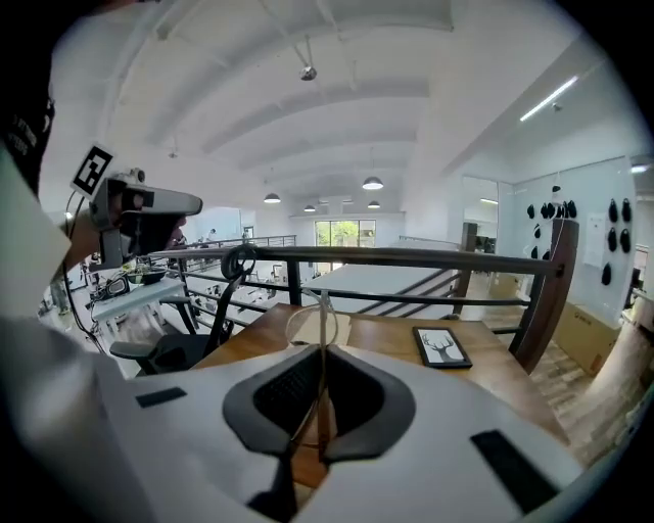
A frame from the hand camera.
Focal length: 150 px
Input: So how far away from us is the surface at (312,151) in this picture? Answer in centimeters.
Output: 378.9 cm
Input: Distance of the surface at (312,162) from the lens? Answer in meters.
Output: 4.360 m
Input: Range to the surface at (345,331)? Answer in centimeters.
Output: 50.3 cm
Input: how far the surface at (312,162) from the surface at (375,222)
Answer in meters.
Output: 3.483 m
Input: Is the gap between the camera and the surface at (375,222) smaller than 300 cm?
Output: no
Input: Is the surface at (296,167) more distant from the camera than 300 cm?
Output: yes
